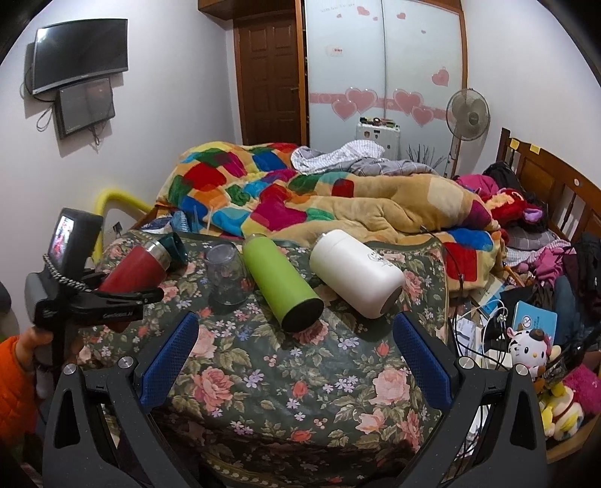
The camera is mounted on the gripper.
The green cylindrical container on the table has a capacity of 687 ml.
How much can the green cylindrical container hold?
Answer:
The green cylindrical container can hold 687 ml.
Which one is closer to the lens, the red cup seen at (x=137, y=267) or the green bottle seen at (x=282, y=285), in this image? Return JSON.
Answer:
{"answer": "red cup"}
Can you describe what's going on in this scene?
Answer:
A cluttered bedroom is seen from behind a two-jawed gripper, with a table in front holding several cups and containers. A bed with a colourful blanket stands behind the table, and clothes, cables and soft toys are piled up on the right. On the left, someone in an orange sleeve is holding another gripper device near a red cup.
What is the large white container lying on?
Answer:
A floral tablecloth.
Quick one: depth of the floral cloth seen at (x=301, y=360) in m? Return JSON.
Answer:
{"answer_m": 0.283}
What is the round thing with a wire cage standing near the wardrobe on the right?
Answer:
It is an electric fan.
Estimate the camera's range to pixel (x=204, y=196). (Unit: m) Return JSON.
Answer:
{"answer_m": 0.762}
